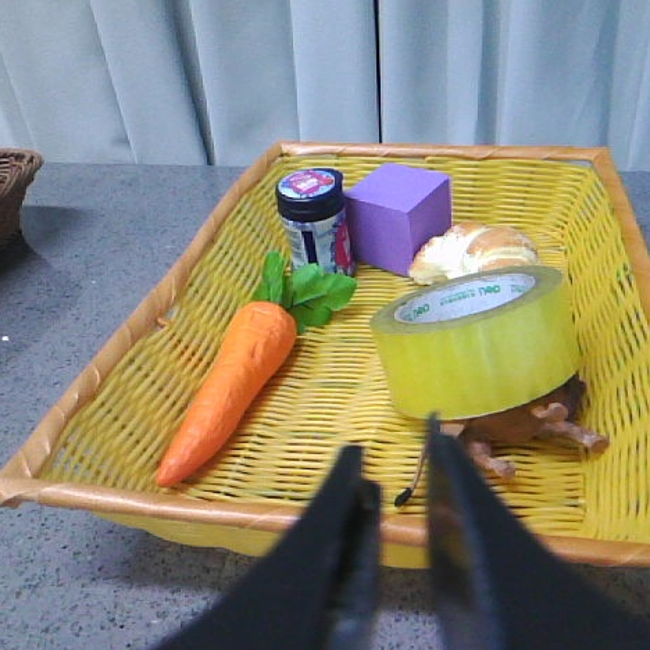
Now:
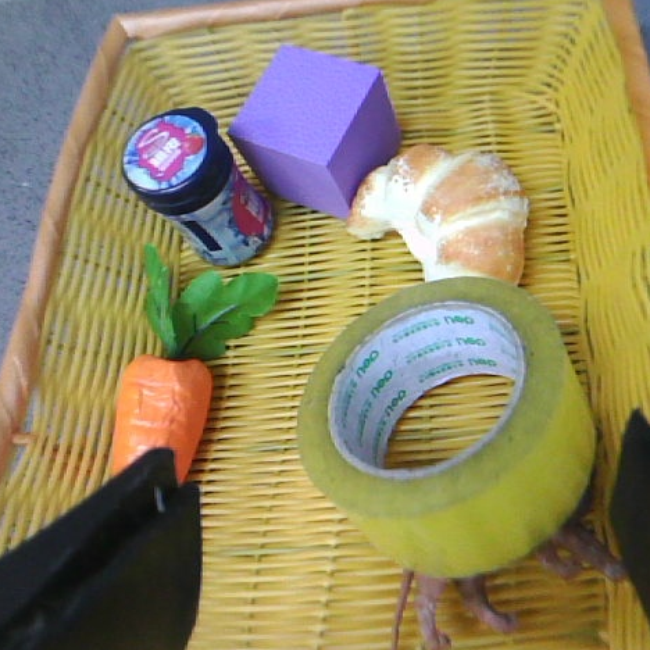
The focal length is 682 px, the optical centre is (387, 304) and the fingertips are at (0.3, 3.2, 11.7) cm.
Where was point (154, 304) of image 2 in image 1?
[267, 283]
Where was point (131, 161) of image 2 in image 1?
[284, 186]
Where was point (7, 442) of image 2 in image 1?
[154, 318]
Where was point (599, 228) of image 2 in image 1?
[589, 284]
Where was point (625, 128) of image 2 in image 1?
[609, 222]
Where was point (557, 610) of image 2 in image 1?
[544, 486]
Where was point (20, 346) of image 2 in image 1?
[176, 273]
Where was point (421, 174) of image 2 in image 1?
[469, 231]
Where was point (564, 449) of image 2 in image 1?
[556, 323]
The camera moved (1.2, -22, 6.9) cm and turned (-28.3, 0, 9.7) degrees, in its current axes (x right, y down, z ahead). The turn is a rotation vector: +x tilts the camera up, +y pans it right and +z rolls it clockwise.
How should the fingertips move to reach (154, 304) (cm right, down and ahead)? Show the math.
Match in image 1: (267, 283)
Lens distortion: small
With the camera's turn undone = (267, 283) rotated by (28.3, 0, -9.7) degrees = (216, -63)
Disparity in y = -63 − 304 = -367 px
Pixels from centre = -63 − 304 = -367 px
Depth = (focal length × move down − pixels from centre × move ahead) / disparity = (682 × (-22) − (-367) × 6.9) / (-367) = (-15004 − (-2532.3)) / (-367) = -12471.7 / (-367) = 34.0 cm
Right of the camera = (x − centre x) × depth / focal length = (154 − 387) × 34.0 / 682 = -11.6 cm
Down from the camera = (y − centre y) × depth / focal length = (304 − 304) × 34.0 / 682 = 0.0 cm
From the fingertips = (right, down, depth) − fingertips = (-11.6, 0.0, 34.0) − (0.3, 3.2, 11.7) = (-11.9, -3.2, 22.3) cm
Is that point where the fingertips would close? no
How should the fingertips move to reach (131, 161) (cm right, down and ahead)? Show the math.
Match in image 1: (284, 186)
Lens distortion: small
With the camera's turn undone = (284, 186) rotated by (28.3, 0, -9.7) degrees = (203, -202)
Disparity in y = -202 − 161 = -363 px
Pixels from centre = -202 − 304 = -506 px
Depth = (focal length × move down − pixels from centre × move ahead) / disparity = (682 × (-22) − (-506) × 6.9) / (-363) = (-15004 − (-3491.4)) / (-363) = -11512.6 / (-363) = 31.7 cm
Right of the camera = (x − centre x) × depth / focal length = (131 − 387) × 31.7 / 682 = -11.9 cm
Down from the camera = (y − centre y) × depth / focal length = (161 − 304) × 31.7 / 682 = -6.6 cm
From the fingertips = (right, down, depth) − fingertips = (-11.9, -6.6, 31.7) − (0.3, 3.2, 11.7) = (-12.2, -9.8, 20.0) cm
Is that point where the fingertips would close? no
